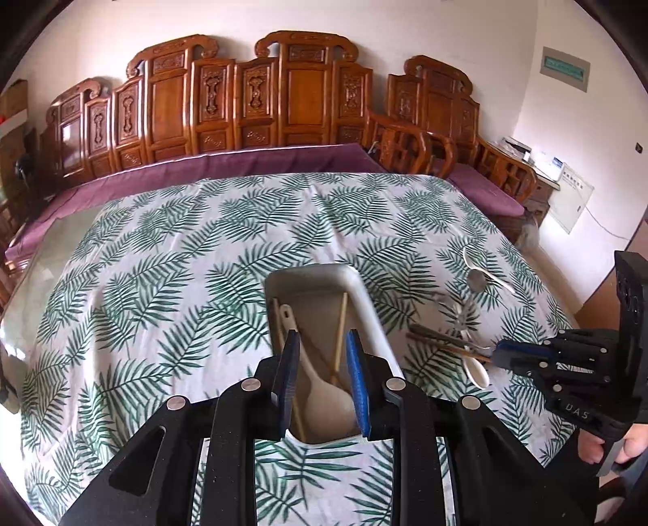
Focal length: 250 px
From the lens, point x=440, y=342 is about 318 millimeters away.
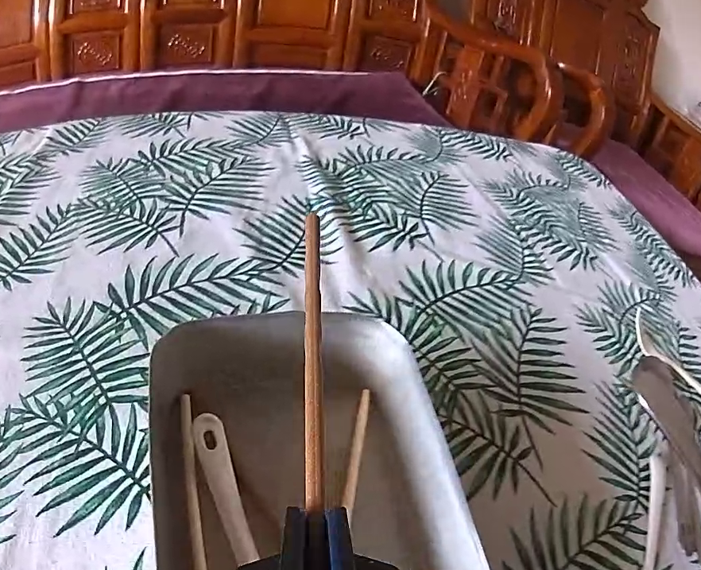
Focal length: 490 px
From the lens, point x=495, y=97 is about 888 millimeters away.
